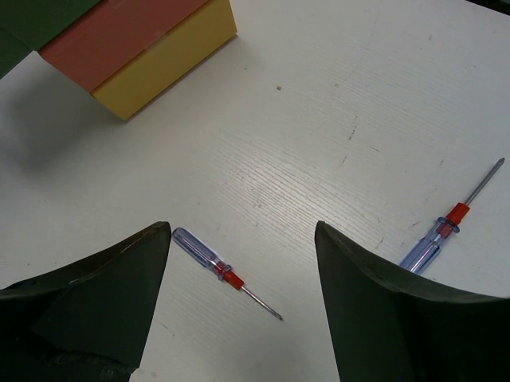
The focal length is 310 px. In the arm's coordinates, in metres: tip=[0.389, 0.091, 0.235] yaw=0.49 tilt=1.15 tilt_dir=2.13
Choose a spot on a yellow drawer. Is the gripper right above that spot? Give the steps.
Yellow drawer: at (126, 91)
Going straight down, the gripper lands at: (277, 259)
Error right in the image: about -0.179 m
Error up in the image: about 0.198 m
Image right, in the arm's axes = (cos(yaw), sin(yaw)) = (cos(0.49), sin(0.49)) = (0.882, 0.471)
Image up, in the arm's axes = (-sin(yaw), cos(yaw)) = (-0.471, 0.882)
Move = error right * image right + error up * image up = -0.179 * (0.882, 0.471) + 0.198 * (-0.471, 0.882) = (-0.251, 0.090) m
New position = tip + move = (0.389, 0.091) + (-0.251, 0.090) = (0.138, 0.181) m
Distance to move = sqrt((-0.251)^2 + 0.090^2) = 0.267 m
Lined up (within 0.02 m)? 0.267 >= 0.02, so no
